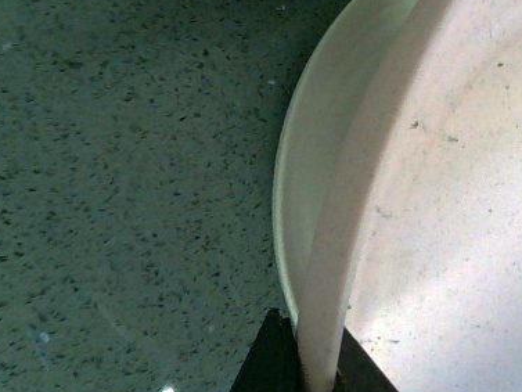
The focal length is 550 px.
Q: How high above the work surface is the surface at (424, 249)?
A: approximately 109 millimetres
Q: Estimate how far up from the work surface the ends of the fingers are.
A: approximately 115 millimetres
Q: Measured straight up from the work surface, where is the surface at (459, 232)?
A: approximately 109 millimetres
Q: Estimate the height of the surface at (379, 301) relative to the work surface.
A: approximately 108 millimetres
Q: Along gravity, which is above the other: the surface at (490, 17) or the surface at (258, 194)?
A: the surface at (490, 17)
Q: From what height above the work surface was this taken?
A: approximately 202 millimetres
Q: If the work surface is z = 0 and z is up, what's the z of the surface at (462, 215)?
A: approximately 109 millimetres
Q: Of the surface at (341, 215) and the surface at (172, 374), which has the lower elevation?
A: the surface at (172, 374)
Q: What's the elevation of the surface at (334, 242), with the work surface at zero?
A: approximately 136 millimetres
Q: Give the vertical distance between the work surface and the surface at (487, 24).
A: approximately 120 millimetres
